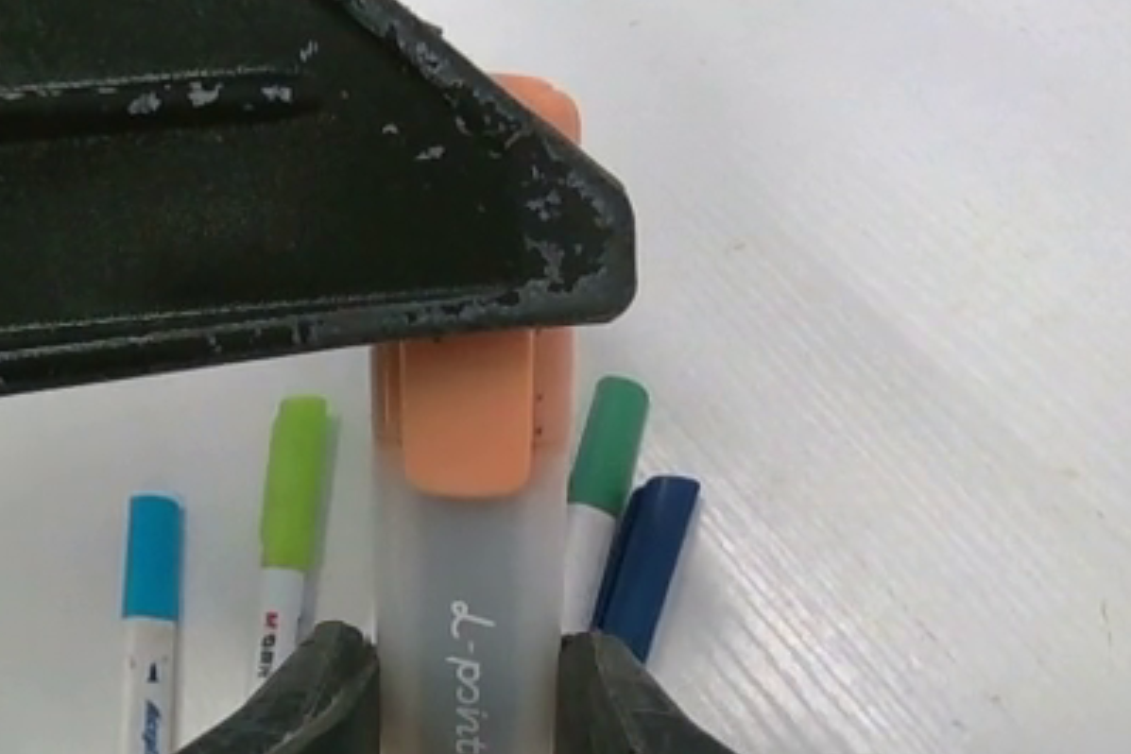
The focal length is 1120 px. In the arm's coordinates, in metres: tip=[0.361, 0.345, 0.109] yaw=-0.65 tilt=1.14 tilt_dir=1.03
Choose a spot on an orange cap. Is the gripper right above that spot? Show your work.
Orange cap: pixel (469, 403)
Where the gripper would land: (470, 660)
Gap right in the image: about 0.007 m
Gap up in the image: about 0.024 m
Image right, in the arm's axes = (cos(yaw), sin(yaw)) = (cos(-0.65), sin(-0.65)) = (0.796, -0.605)
Image up, in the arm's axes = (-sin(yaw), cos(yaw)) = (0.605, 0.796)
Move = gap right * image right + gap up * image up = 0.007 * (0.796, -0.605) + 0.024 * (0.605, 0.796) = (0.020, 0.015) m
Target = tip + move = (0.361, 0.345) + (0.020, 0.015) = (0.381, 0.360) m
Length of the move = sqrt(0.020^2 + 0.015^2) = 0.025 m
Lined up (within 0.02 m)? 0.025 >= 0.02, so no
